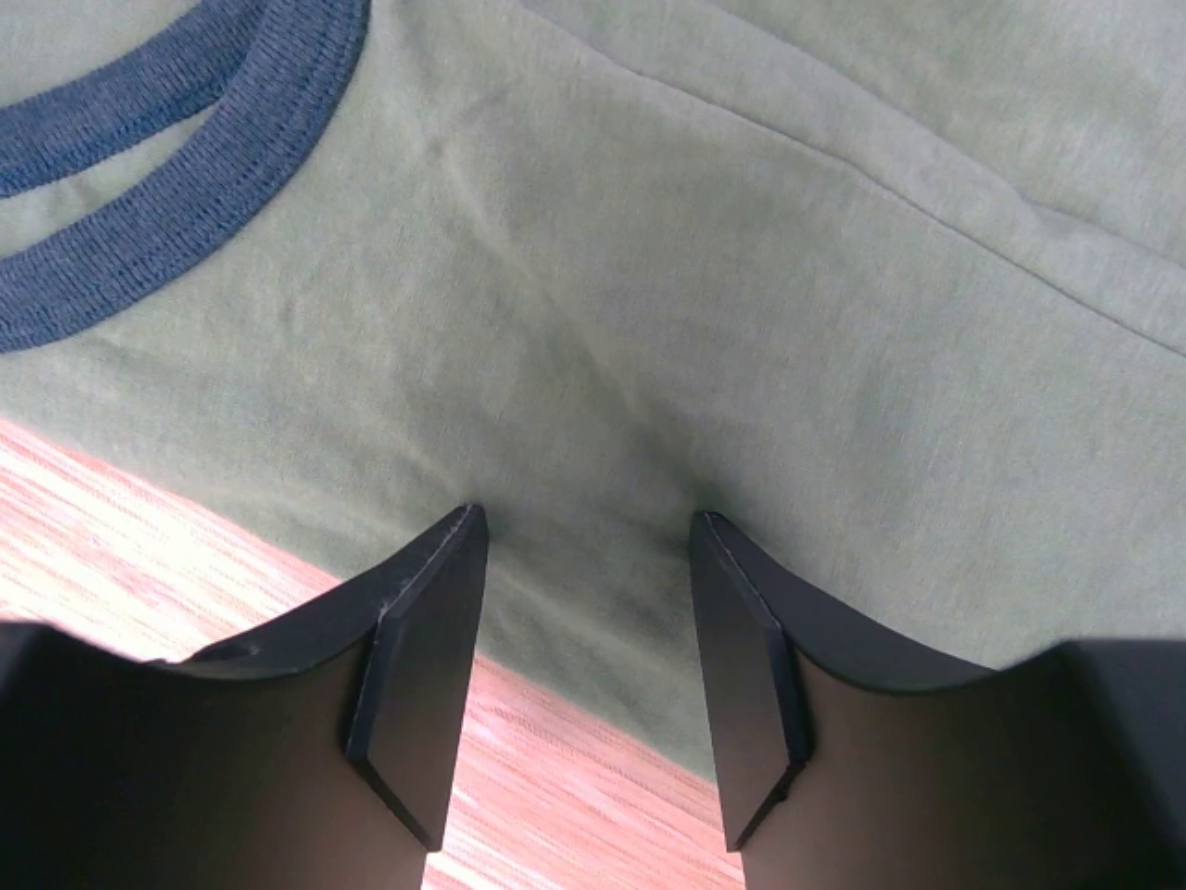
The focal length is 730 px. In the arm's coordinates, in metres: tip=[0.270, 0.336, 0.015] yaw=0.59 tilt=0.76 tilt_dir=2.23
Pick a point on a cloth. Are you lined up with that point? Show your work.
Cloth: pixel (818, 269)
Going straight down, the gripper lands at: (582, 529)
Error right in the image ~ 0.046 m
Error up in the image ~ 0.053 m
Image right, in the arm's axes = (cos(yaw), sin(yaw)) = (cos(0.59), sin(0.59)) = (0.831, 0.556)
Image up, in the arm's axes = (-sin(yaw), cos(yaw)) = (-0.556, 0.831)
Move = error right * image right + error up * image up = 0.046 * (0.831, 0.556) + 0.053 * (-0.556, 0.831) = (0.009, 0.070) m
Goal = tip + move = (0.270, 0.336) + (0.009, 0.070) = (0.279, 0.406) m
Length of the move = sqrt(0.009**2 + 0.070**2) = 0.071 m
Lined up (within 0.02 m)? 0.071 >= 0.02, so no
